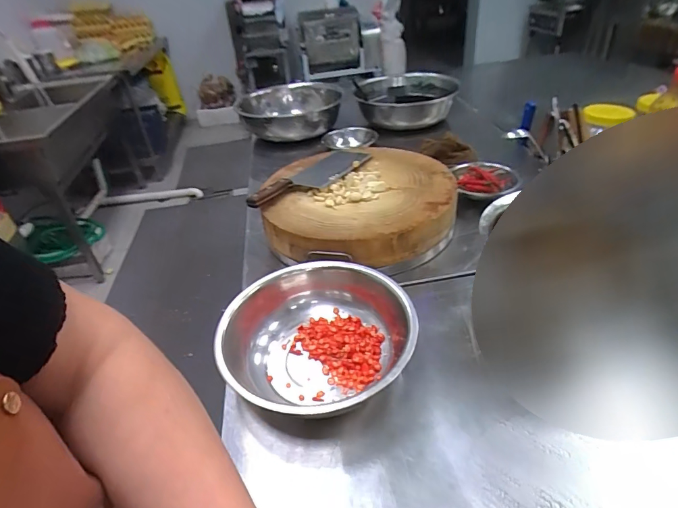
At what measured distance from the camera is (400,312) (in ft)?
2.40

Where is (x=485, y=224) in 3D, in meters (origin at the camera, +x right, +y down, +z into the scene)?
(0.234, -0.047, 0.664)

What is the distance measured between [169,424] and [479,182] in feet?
3.06

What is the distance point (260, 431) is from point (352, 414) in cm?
12.6

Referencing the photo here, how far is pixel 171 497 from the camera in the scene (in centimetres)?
24.2

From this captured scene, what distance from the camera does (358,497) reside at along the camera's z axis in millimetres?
477

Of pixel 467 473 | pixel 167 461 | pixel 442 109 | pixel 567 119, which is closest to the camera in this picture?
pixel 167 461

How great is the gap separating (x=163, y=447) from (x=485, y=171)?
98.5 centimetres

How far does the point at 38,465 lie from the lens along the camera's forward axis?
0.620 feet

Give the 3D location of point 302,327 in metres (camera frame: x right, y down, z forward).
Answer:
(-0.061, 0.124, 0.705)

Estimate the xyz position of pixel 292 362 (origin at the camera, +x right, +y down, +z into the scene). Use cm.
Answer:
(-7.4, 17.1, 65.3)

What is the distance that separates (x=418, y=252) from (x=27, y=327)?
66.2 centimetres

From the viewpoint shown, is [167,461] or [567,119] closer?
[167,461]

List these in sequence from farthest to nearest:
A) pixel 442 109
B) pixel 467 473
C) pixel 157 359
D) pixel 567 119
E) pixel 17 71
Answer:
pixel 17 71
pixel 442 109
pixel 567 119
pixel 467 473
pixel 157 359

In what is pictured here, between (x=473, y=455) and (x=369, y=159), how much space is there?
0.71m

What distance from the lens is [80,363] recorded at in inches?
10.13

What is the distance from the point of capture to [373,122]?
4.769ft

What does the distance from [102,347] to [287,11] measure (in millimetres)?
2788

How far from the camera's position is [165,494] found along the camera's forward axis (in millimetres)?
243

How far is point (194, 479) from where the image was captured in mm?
249

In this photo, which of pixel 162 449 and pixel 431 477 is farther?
pixel 431 477

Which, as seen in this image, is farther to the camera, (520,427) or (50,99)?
(50,99)

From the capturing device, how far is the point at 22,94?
2.25 m
